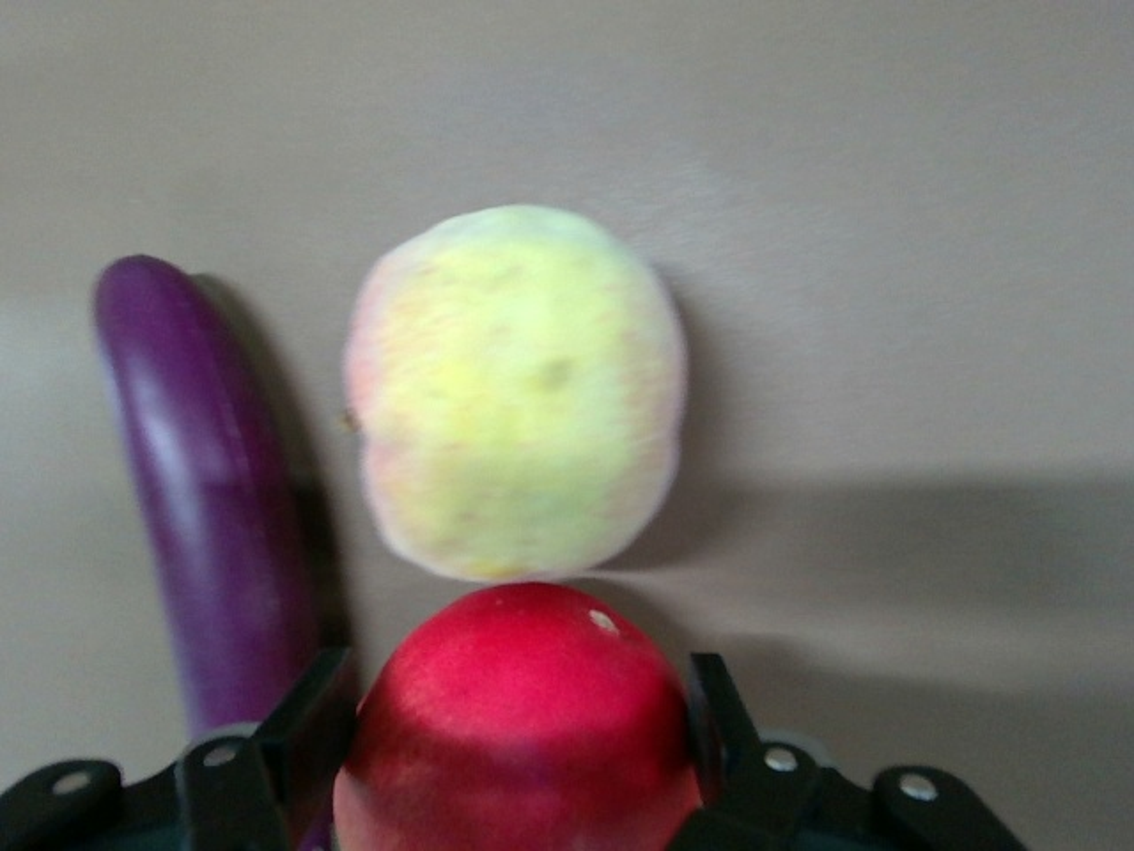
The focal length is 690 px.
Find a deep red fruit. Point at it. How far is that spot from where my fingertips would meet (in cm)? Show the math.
Where the fingertips would meet: at (526, 678), depth ≈ 16.4 cm
Deep red fruit: at (518, 717), depth ≈ 12.7 cm
Forward = object depth − fingertip depth = 12.7 − 16.4 = -3.7 cm
Right of the fingertips ≈ 0.1 cm
Down from the fingertips ≈ -0.6 cm
Straight-line distance = √(forward² + right² + down²) = √((-3.7)² + 0.1² + (-0.6)²) = 3.7 cm
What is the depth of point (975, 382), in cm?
15.9
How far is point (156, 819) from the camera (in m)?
0.103
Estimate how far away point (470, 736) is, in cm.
12.6
